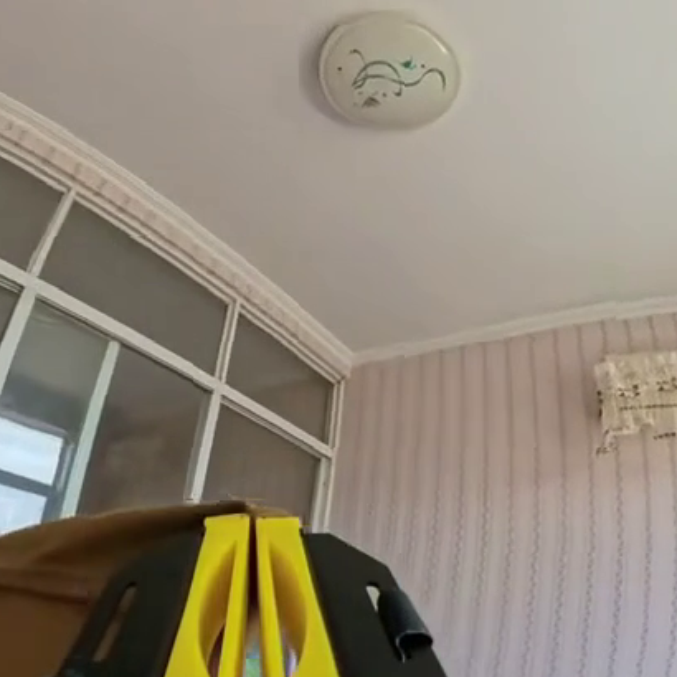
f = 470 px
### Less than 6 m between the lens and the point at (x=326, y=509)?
yes

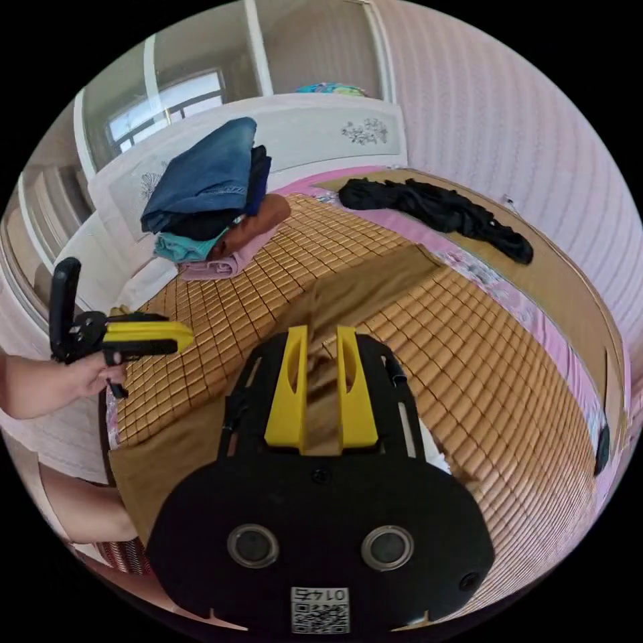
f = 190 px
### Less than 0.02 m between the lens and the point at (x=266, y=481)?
no

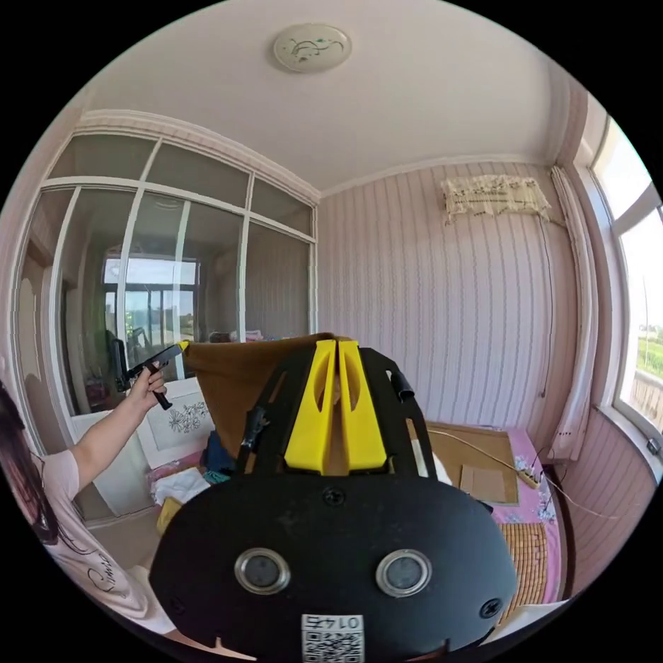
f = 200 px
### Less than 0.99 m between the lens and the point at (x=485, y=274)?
no

